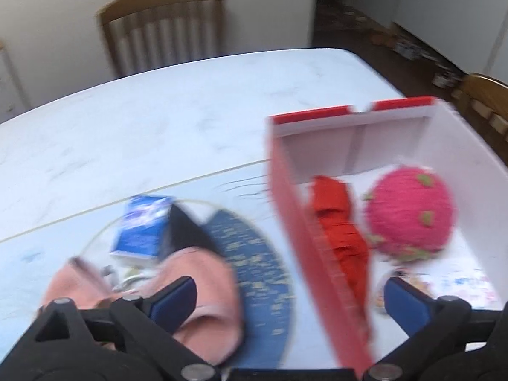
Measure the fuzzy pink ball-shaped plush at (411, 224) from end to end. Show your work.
Actual span ~ 9.2 cm
Endpoints: (403, 166), (417, 259)
Span in the image = sqrt((417 - 403)**2 + (259 - 166)**2) = 94 px
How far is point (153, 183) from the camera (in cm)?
35.6
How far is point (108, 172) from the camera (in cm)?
36.1
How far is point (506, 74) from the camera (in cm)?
147.6
